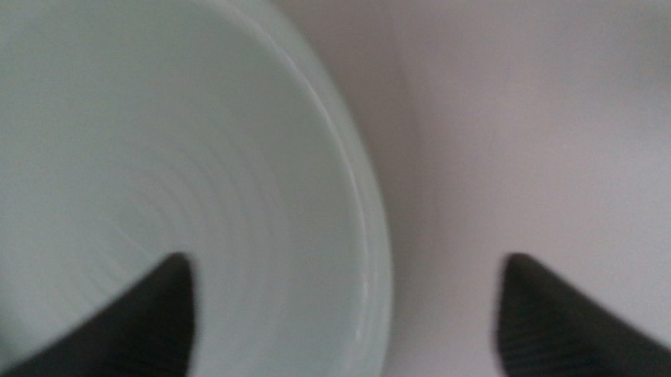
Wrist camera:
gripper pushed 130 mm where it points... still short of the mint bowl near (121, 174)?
no

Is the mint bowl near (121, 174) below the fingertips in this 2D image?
No.

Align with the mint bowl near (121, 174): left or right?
It's left for the mint bowl near (121, 174).

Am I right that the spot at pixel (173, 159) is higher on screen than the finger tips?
Yes.

